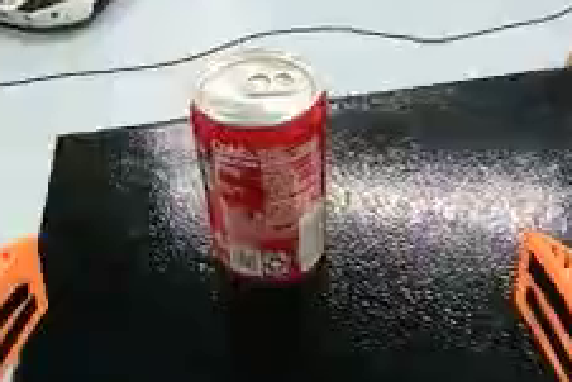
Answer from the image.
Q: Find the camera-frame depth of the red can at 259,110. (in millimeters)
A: 242mm
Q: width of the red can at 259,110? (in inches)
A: 2.1in
